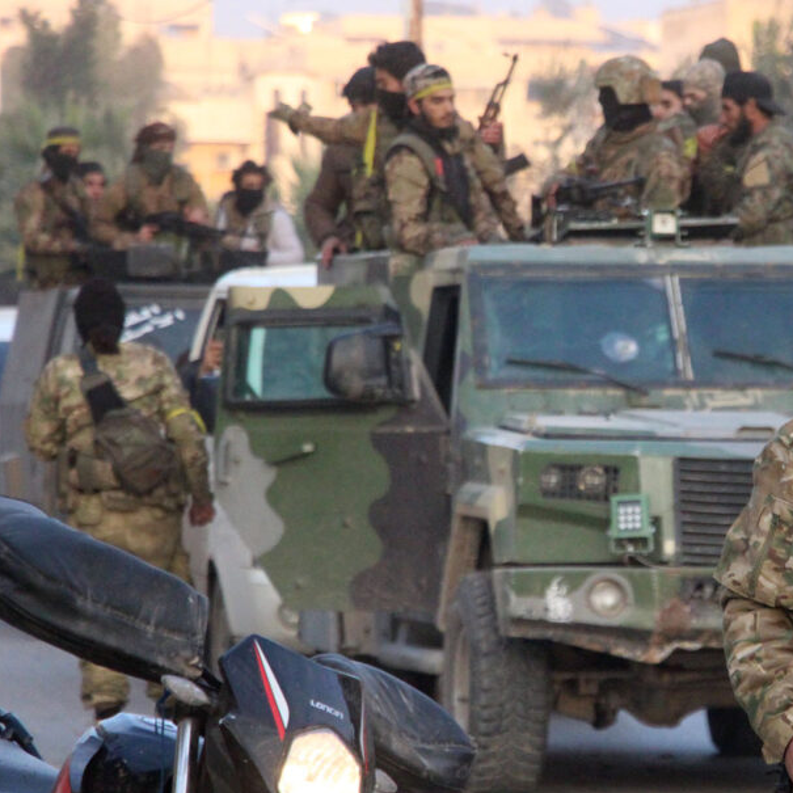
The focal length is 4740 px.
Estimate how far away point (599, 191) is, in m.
19.734
